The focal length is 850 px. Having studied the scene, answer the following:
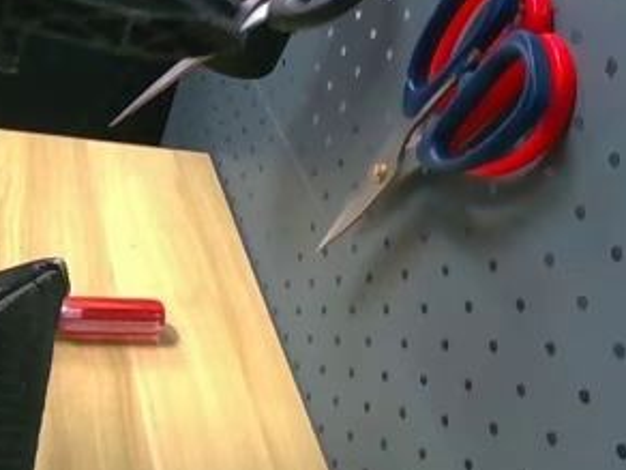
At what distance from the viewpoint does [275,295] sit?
1.793 ft

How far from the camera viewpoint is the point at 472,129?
343 millimetres

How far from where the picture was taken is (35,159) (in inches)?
23.47

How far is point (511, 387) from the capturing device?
34.0 centimetres

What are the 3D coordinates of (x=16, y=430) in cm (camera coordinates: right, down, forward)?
(-3.1, 2.0, 8.7)

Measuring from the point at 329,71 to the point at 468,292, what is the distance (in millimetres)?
195

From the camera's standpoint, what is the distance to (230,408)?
477mm

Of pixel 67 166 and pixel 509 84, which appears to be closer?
pixel 509 84

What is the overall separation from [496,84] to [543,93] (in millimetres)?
28

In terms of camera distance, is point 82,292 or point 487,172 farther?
point 82,292

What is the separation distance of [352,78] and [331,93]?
1.05 inches

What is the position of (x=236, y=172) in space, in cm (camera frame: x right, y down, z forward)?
(-5.8, -4.7, 63.7)

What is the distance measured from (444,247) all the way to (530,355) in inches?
2.79

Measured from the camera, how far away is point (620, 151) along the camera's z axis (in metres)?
0.296

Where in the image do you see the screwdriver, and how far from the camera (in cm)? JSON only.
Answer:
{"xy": [118, 320], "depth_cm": 48.7}

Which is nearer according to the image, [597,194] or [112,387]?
[597,194]

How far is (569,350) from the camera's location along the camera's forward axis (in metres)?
0.312

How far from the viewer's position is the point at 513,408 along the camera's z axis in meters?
0.338
